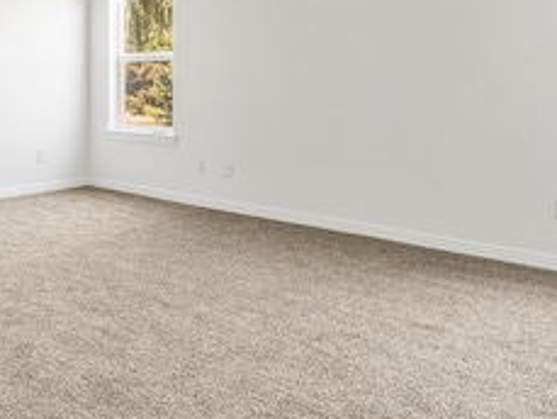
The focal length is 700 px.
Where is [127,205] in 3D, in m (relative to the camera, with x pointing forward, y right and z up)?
(6.18, -1.35, 0.03)

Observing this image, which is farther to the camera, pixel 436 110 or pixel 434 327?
pixel 436 110

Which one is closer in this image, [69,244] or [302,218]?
[69,244]

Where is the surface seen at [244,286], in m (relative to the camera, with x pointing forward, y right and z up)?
(4.06, -0.22, -0.41)

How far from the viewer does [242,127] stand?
5991 millimetres

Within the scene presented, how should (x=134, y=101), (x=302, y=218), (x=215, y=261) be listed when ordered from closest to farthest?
(x=215, y=261) → (x=302, y=218) → (x=134, y=101)

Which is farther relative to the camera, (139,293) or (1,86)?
(1,86)

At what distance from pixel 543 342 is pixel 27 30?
16.3ft

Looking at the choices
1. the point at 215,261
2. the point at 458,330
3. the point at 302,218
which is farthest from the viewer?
the point at 302,218

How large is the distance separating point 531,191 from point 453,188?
0.47m

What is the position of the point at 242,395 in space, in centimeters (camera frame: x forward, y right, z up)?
(271, -16, -66)

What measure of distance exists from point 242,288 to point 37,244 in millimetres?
1573

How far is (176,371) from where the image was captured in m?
2.87

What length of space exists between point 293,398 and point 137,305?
1.16 metres

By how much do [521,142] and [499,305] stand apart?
1240 millimetres

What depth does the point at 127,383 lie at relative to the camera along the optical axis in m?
2.72

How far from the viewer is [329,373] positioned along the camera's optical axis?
298 centimetres

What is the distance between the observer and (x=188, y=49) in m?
6.24

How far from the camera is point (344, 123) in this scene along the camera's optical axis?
544 centimetres

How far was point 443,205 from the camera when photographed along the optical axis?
5097 mm

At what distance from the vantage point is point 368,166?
5378mm

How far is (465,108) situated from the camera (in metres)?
4.91

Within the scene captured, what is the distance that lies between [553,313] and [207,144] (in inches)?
126
